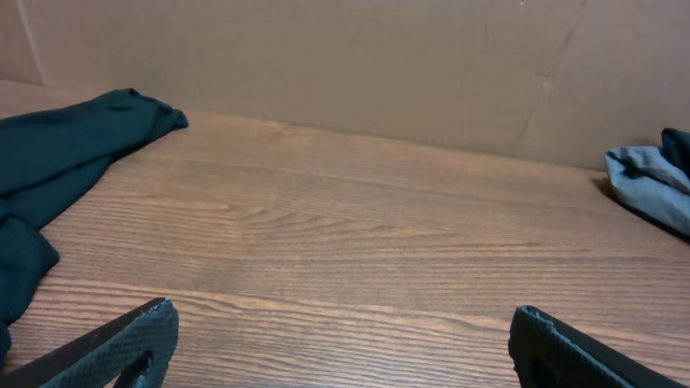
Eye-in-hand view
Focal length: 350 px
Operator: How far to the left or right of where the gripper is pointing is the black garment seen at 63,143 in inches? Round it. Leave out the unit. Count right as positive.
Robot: -12
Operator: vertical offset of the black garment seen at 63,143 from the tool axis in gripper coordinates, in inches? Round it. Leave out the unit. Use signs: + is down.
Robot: 2
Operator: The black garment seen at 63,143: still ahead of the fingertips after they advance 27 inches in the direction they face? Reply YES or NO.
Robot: NO
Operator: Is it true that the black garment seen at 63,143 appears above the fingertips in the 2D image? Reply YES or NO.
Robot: YES
